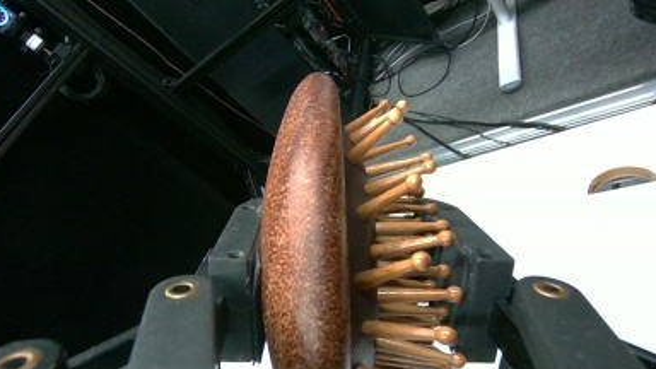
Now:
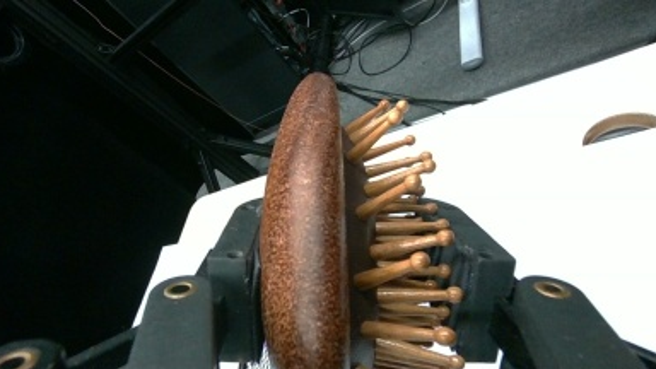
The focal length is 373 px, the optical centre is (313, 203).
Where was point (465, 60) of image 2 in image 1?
[504, 82]
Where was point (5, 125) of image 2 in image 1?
[87, 151]
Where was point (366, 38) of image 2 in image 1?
[405, 60]
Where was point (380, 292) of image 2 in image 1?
moved
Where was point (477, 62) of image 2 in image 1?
[516, 84]
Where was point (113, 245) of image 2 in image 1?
[171, 257]
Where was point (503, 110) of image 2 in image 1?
[524, 156]
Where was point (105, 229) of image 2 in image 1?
[164, 243]
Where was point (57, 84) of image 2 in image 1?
[127, 114]
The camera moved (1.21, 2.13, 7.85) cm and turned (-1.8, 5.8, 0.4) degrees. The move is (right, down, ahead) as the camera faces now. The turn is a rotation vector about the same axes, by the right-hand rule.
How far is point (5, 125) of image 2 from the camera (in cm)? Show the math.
In image 1: (87, 151)
Lens distortion: small
With the camera's turn undone = (87, 151) rotated by (1.8, -5.8, -0.4) degrees = (30, 137)
Parallax in x = 30 - 5 = 25 px
Pixels from centre = 30 - 313 = -283 px
Depth = (focal length * move right - pixels from centre * move ahead) / parallax = (373 * 1.21 - (-283) * 7.85) / 25 = (451.33 - (-2221.55)) / 25 = 2672.88 / 25 = 106.9 cm
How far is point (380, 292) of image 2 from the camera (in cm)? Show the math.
In image 1: it moved, so can't triangulate
Depth: about 8.3 cm
